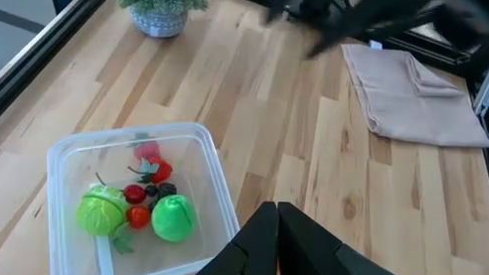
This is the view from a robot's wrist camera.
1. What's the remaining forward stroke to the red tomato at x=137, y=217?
I'd say 21.5 cm.
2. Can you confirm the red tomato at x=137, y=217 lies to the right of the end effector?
No
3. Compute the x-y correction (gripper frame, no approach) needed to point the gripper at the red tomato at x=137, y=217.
Move the gripper 13.8 cm left and 12.2 cm down.
